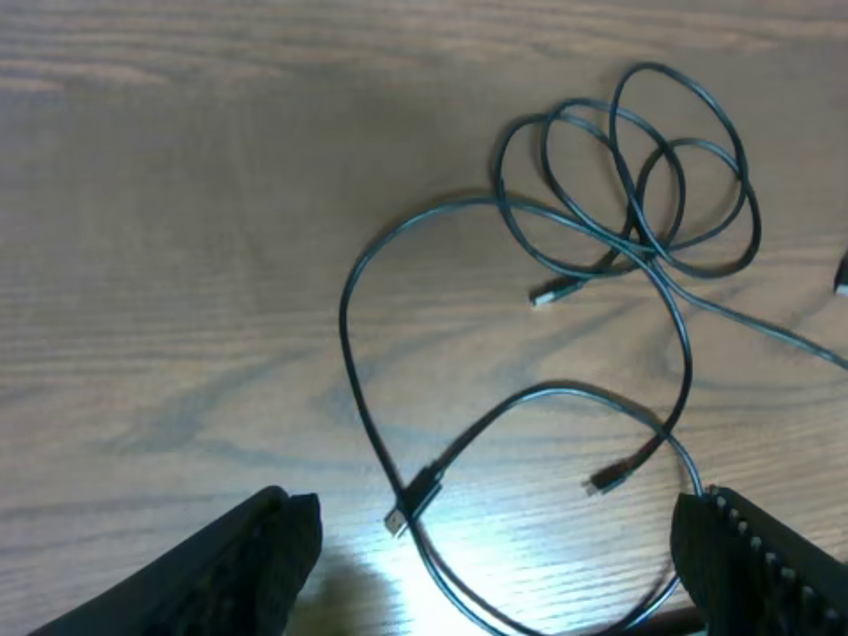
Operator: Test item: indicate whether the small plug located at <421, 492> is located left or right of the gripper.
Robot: left
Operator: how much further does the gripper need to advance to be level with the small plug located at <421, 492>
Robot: 19.4 centimetres
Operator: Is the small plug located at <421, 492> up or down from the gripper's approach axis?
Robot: down
